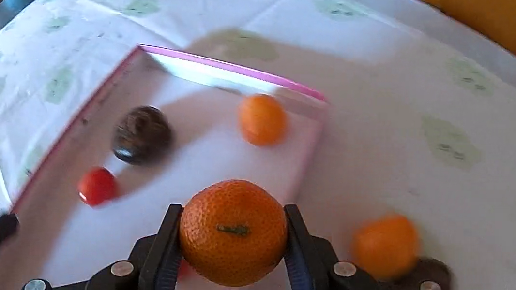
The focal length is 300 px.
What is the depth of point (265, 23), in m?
0.305
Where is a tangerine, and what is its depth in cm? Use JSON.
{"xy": [232, 226], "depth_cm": 9.3}
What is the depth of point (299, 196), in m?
0.201
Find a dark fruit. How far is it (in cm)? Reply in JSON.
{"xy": [143, 137], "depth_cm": 21.2}
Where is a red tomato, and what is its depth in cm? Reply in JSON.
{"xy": [97, 187], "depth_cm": 19.9}
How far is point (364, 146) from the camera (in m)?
0.213
